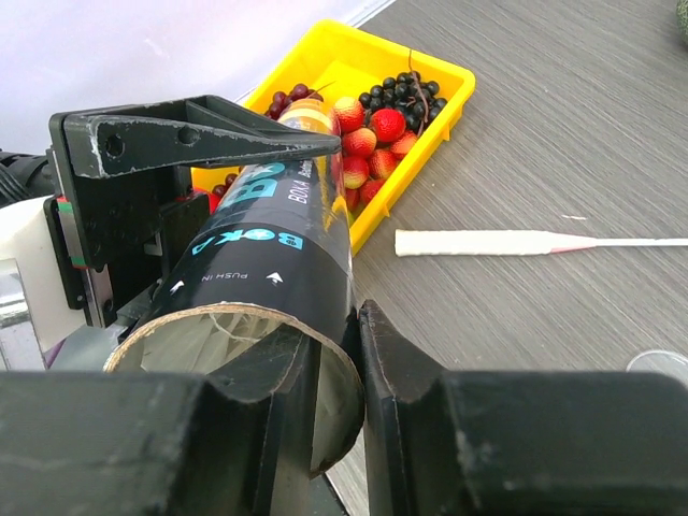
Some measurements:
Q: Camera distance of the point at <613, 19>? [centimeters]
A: 52.9cm
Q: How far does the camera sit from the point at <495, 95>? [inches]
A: 21.0in
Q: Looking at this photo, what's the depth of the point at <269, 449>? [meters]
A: 0.058m
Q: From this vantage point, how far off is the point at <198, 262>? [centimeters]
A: 12.0cm
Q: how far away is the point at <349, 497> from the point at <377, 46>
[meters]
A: 0.518m
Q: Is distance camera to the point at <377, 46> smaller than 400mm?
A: no
